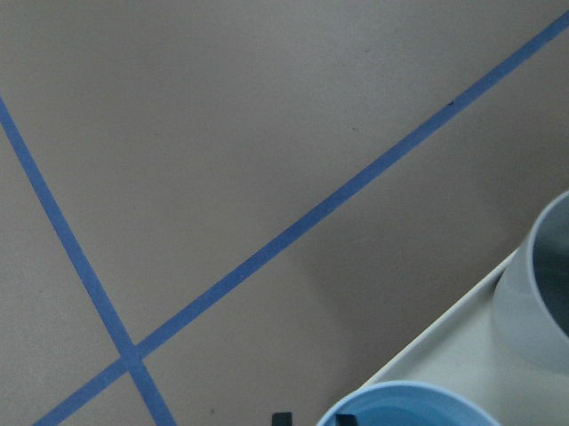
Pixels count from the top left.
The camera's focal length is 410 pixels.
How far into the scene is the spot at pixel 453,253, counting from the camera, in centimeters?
24.4 centimeters
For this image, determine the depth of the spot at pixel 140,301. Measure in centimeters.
26.5 centimeters
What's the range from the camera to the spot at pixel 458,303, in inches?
9.0 inches
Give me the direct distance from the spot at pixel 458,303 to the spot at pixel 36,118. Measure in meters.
0.349 meters
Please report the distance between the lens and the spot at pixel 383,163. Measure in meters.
0.275 meters
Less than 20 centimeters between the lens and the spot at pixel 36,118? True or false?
false
